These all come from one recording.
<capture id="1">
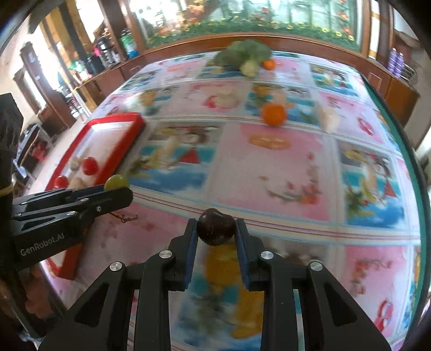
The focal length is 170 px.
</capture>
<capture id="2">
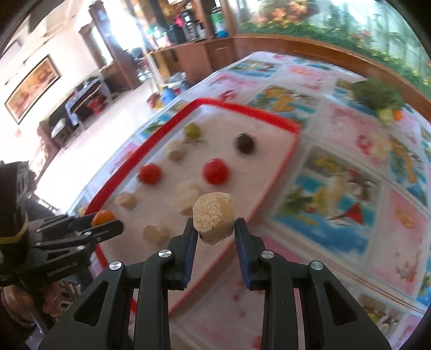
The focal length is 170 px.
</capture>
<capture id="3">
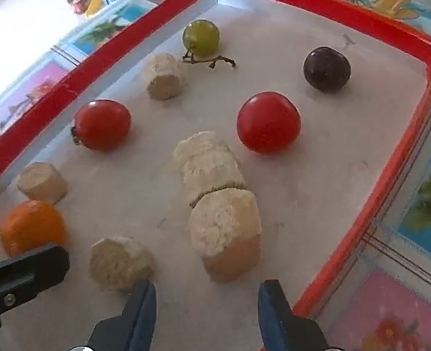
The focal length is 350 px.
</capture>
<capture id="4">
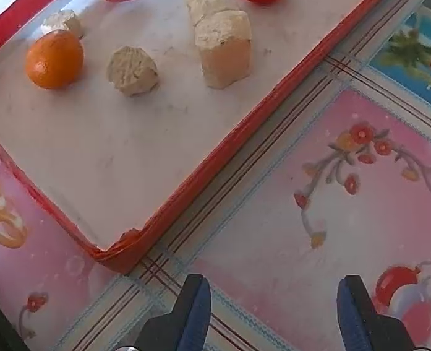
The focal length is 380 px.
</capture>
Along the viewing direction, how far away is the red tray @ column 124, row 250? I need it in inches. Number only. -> 5.6
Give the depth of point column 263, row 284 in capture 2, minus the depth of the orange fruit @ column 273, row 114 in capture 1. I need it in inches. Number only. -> -5.3
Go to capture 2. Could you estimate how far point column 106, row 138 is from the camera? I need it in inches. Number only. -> 78.2
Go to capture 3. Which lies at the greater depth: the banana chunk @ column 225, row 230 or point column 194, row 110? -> point column 194, row 110
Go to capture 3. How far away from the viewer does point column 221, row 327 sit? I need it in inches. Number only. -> 5.6
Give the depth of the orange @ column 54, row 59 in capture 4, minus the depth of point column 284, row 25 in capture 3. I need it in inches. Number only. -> -2.3
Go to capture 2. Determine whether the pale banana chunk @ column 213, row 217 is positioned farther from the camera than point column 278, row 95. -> no
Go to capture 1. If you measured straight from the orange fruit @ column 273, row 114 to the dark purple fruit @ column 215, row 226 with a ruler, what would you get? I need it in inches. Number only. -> 6.5
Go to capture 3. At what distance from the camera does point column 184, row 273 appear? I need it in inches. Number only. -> 6.3
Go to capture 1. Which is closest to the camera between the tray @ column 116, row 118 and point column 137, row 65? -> tray @ column 116, row 118
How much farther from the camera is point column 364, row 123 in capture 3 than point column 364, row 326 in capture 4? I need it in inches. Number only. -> 4.1
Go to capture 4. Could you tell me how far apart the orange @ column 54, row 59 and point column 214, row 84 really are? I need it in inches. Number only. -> 3.6
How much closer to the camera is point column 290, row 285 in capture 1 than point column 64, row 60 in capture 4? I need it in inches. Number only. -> 5.6
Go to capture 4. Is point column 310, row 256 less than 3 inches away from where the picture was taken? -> no
